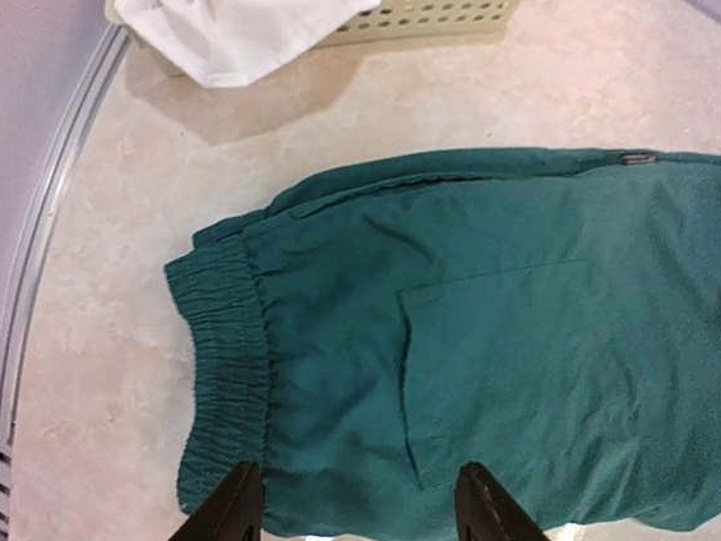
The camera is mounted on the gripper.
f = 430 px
Can you estimate how far the elastic waistband at [220, 370] is from the pocket at [463, 357]?
5.7 inches
Which object has the greater depth, the spot at [567, 138] or the pocket at [463, 357]?
the spot at [567, 138]
How far does the camera sit from the spot at [426, 370]?
9.9 inches
So how much further back is the elastic waistband at [220, 370] than the spot at [183, 8], then?
2.0 inches
What's the camera's distance to the spot at [465, 317]?
10.2 inches
What depth does the camera see the spot at [352, 126] at?
11.3 inches
distance from camera to the spot at [559, 351]?
10.4 inches
